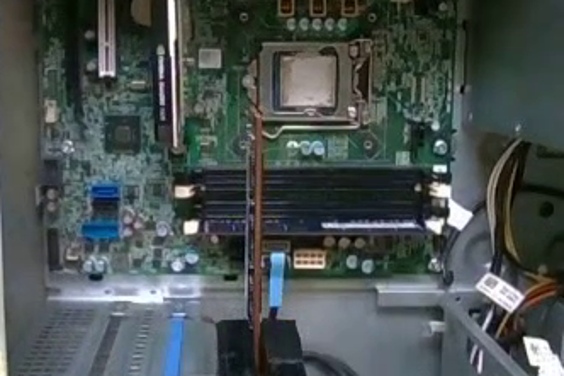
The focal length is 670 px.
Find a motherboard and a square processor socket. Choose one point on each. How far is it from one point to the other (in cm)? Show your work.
Motherboard: pixel (296, 12), depth ≈ 39.1 cm
Square processor socket: pixel (311, 82), depth ≈ 39.1 cm
Difference across the image ≈ 4.2 cm
Depth difference = 39.1 - 39.1 = 0.0 cm
Straight-line distance = √(difference across the image² + depth difference²) = √(4.2² + 0.0²) = 4.2 cm
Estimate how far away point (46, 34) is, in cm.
39.4
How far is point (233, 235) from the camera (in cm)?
39.8
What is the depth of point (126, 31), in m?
0.390
